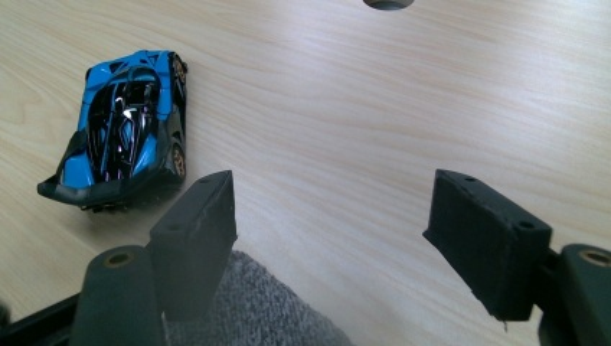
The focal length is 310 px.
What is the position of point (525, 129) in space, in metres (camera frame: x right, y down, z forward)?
(0.142, -0.029, 0.199)

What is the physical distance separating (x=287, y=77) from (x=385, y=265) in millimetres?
158

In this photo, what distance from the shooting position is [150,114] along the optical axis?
0.629 feet

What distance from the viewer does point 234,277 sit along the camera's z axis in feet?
0.426

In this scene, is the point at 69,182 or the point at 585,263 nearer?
the point at 585,263

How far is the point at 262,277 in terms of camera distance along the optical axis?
0.131 m

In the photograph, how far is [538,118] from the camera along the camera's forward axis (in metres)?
0.203

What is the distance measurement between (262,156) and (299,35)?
0.431 feet

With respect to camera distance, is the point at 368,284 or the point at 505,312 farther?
the point at 368,284

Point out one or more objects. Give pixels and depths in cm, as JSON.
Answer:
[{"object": "car", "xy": [123, 130], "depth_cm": 18.4}]

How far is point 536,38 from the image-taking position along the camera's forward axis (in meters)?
0.247

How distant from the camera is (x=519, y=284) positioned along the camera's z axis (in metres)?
0.063

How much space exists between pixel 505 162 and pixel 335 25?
17.9cm

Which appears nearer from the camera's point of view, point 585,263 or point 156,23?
point 585,263

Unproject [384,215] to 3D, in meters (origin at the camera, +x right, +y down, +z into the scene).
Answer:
(0.044, 0.023, 0.174)

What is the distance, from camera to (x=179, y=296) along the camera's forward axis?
7.1 cm

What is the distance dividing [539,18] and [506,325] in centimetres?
25.5

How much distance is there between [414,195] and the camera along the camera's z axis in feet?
0.590
